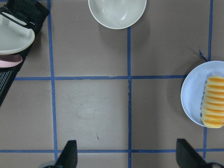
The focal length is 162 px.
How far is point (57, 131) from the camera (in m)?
0.521
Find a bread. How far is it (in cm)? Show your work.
Location: (213, 101)
Opposite edges: (212, 76), (212, 127)
Apparent span = 127 - 76 = 51 px
Real span ≈ 14.9 cm
Distance = focal length · real span / apparent span = 162 · 14.9 / 51 = 47.3 cm
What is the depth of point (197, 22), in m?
0.482
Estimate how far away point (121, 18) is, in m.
0.472
